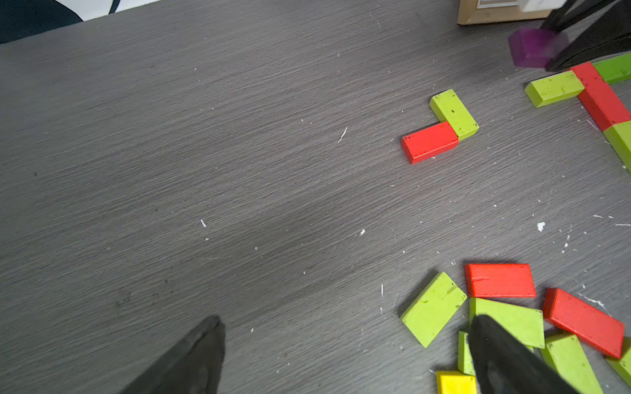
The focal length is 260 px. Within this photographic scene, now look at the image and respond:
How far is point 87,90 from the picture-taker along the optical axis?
396 mm

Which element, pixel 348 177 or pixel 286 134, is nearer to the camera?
pixel 348 177

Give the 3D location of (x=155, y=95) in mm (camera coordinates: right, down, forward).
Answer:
(-216, -131, 378)

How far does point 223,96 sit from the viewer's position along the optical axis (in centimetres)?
36.3

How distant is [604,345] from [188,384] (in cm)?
32.1

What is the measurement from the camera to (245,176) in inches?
12.54

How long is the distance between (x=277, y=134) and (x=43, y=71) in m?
0.37

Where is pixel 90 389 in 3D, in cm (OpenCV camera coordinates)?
(-20.1, 16.3, 26.8)

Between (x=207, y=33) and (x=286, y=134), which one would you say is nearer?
(x=286, y=134)

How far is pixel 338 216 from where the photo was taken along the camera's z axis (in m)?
0.29

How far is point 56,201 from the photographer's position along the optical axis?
0.34m

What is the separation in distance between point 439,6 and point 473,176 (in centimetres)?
27.1

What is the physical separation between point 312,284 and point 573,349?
0.776 ft

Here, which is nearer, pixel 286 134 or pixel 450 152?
pixel 450 152

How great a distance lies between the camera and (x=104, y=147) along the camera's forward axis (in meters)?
0.36

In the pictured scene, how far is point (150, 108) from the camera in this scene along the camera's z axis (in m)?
0.37

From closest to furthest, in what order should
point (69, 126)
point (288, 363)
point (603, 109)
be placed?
point (288, 363)
point (603, 109)
point (69, 126)

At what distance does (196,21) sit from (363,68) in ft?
0.92

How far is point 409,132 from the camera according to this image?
0.31 meters

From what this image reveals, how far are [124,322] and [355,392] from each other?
0.760ft

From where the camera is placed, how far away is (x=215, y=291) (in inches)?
11.04

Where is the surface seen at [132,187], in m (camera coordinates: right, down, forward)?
(-0.214, -0.012, 0.333)

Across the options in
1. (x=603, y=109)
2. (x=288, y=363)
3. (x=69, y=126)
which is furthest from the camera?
(x=69, y=126)
